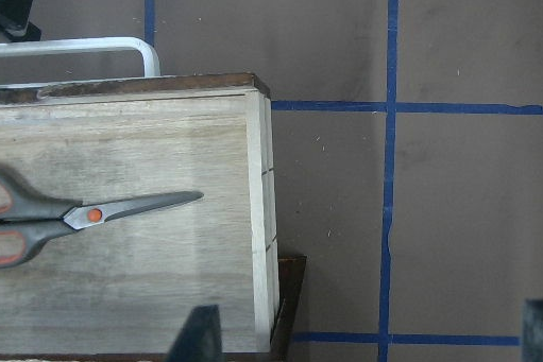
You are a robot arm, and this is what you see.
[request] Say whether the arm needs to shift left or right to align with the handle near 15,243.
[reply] Compared with the jaws, the handle near 15,243 is off to the left.
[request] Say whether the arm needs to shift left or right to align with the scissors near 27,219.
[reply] Compared with the jaws, the scissors near 27,219 is off to the left.
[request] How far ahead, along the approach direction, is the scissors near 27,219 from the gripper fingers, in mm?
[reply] The axial distance from the jaws to the scissors near 27,219 is 213 mm.
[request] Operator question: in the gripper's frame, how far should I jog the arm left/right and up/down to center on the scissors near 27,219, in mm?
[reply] To center the scissors near 27,219 on the tool axis, the gripper moves 247 mm to the left and 29 mm down.
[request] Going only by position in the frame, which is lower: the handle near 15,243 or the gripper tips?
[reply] In the frame, the gripper tips appear lower than the handle near 15,243.
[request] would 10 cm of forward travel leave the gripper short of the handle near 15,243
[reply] Yes
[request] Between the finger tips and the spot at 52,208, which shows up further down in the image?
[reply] In the image, the finger tips appear further down.
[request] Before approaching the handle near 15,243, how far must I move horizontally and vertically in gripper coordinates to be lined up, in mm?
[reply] To center the handle near 15,243 on the tool axis, the gripper moves 258 mm to the left and 48 mm down.
